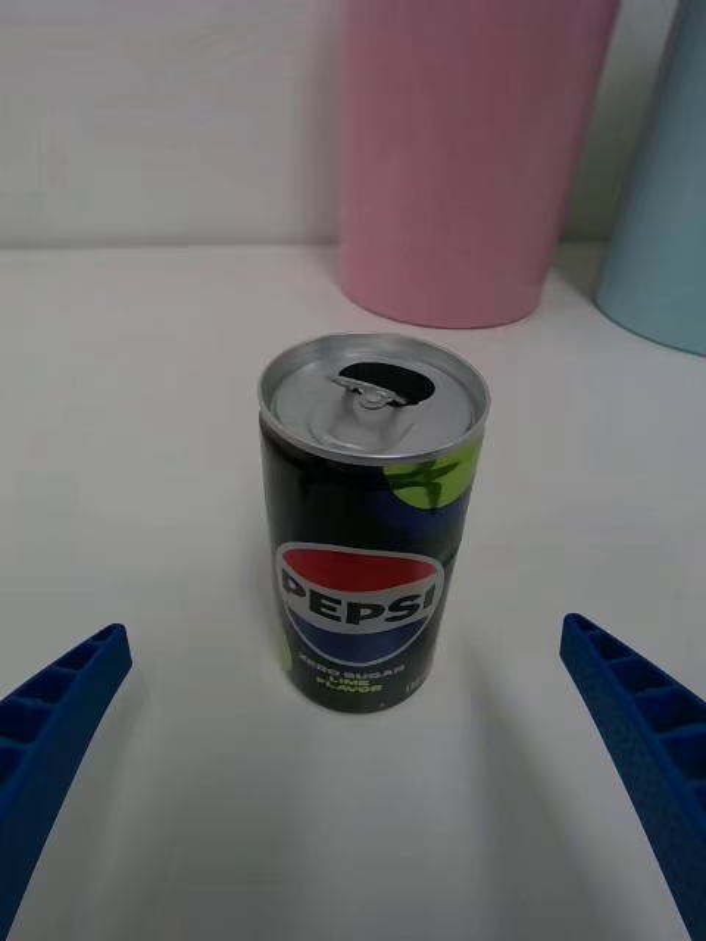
Edge to edge, how wide is the can, in millimeters? Roughly is fine. Number only.
47

hey which is further back, the can or the pink bin
pink bin

How long is it, the can, in millimeters? Roughly is fine. Number only.
111

